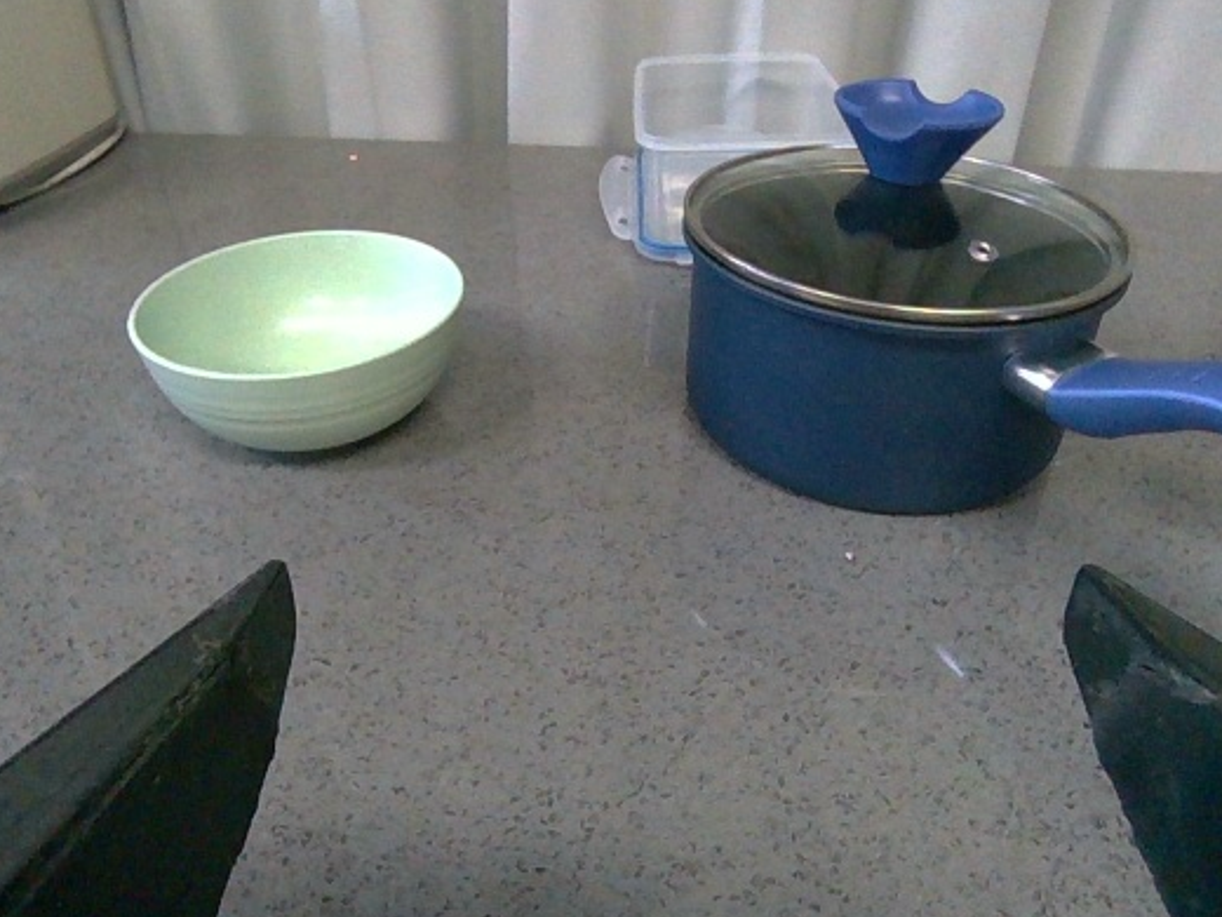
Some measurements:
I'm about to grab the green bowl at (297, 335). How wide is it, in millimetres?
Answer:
Best guess: 121 mm.
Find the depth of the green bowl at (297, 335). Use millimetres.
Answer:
Depth: 442 mm.
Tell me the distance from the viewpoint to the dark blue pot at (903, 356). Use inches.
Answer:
Looks like 12.2 in.
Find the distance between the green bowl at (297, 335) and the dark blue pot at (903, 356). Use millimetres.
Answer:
Estimated: 275 mm.
